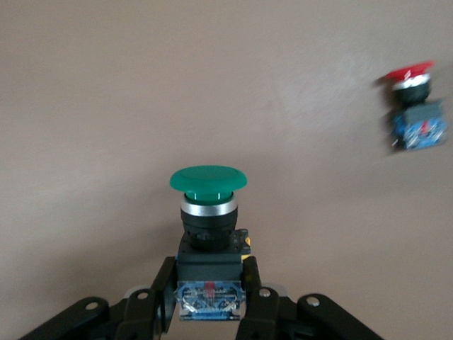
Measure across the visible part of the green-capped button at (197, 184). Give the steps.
Real span ≈ 3.9 cm
Edge pixels: (170, 184), (245, 184)
Apparent span = 245 − 170 = 75 px
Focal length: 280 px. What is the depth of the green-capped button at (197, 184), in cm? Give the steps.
Distance = focal length × real span ÷ apparent span = 280 × 3.9 ÷ 75 = 14.6 cm
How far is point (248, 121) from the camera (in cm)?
29.5
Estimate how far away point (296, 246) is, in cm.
30.7
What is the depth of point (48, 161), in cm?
32.0
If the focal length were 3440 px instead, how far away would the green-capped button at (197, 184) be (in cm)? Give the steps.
Distance = focal length × real span ÷ apparent span = 3440 × 3.9 ÷ 75 = 178.9 cm
